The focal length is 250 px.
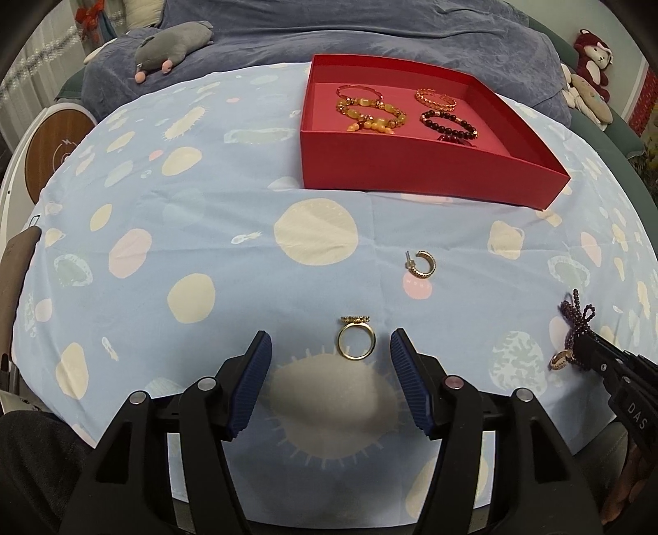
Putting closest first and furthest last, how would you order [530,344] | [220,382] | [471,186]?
[220,382] < [530,344] < [471,186]

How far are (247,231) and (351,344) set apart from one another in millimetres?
98

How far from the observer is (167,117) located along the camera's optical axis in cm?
26.6

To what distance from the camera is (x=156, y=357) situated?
11.9cm

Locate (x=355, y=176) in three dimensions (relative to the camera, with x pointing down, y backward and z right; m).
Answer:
(-0.063, -0.167, 0.018)

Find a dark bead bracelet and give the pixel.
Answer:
(450,124)

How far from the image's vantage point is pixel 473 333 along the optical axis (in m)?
0.130

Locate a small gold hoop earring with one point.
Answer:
[422, 266]

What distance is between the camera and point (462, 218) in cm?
16.8

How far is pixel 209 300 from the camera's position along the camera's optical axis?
0.138 m

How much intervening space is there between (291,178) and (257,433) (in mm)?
173

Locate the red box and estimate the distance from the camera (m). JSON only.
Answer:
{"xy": [411, 165], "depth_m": 0.155}

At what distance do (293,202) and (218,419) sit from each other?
14.4 cm

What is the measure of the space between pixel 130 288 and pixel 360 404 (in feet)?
0.552

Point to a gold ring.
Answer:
(357,340)

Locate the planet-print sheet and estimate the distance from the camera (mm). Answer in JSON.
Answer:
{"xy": [206, 198], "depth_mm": 178}

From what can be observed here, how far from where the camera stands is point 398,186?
174 millimetres

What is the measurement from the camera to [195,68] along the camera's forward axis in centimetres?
60.5

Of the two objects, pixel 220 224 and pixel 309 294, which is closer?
pixel 309 294

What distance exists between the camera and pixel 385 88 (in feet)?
0.944

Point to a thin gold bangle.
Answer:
(358, 91)

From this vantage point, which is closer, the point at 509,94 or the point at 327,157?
the point at 327,157

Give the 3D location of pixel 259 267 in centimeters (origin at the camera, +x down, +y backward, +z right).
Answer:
(0.0, -14.9, -4.2)
